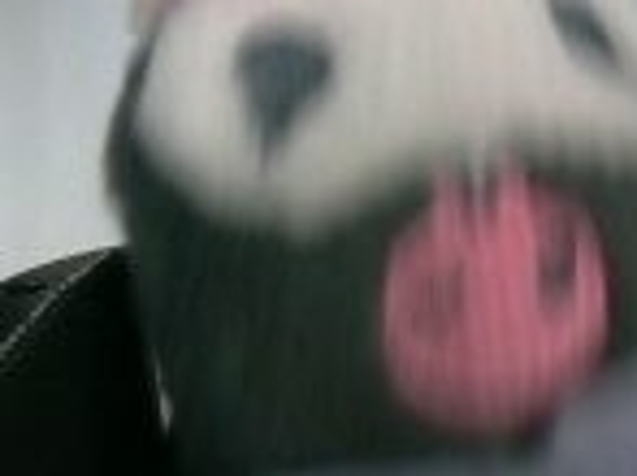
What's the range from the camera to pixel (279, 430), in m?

0.074 metres

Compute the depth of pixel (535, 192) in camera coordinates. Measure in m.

0.076 metres

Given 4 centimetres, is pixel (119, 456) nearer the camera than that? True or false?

False

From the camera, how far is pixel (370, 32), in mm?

85 millimetres

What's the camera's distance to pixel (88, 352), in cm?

7.9 centimetres

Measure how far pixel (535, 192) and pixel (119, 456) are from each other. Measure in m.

0.041 metres

